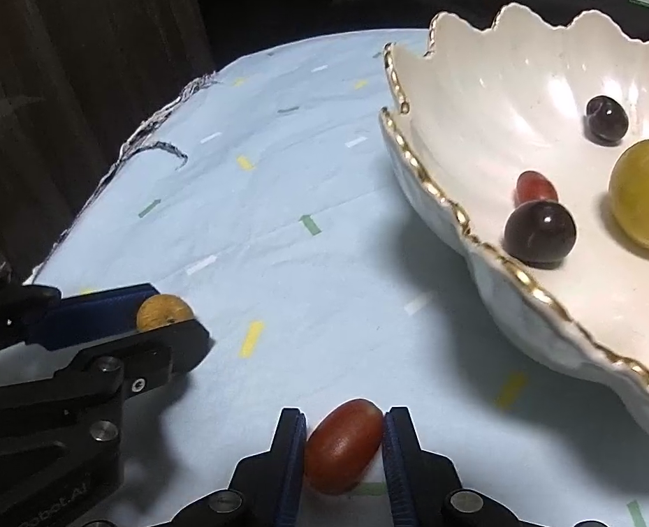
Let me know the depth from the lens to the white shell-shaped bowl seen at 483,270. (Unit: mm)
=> 90
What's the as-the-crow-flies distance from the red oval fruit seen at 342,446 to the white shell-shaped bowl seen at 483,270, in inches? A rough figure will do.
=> 2
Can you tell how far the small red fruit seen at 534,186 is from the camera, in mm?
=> 167
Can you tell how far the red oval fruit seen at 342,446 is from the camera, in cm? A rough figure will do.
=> 11
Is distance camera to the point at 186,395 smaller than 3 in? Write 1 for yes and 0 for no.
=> 0
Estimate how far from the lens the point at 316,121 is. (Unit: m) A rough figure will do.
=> 0.26
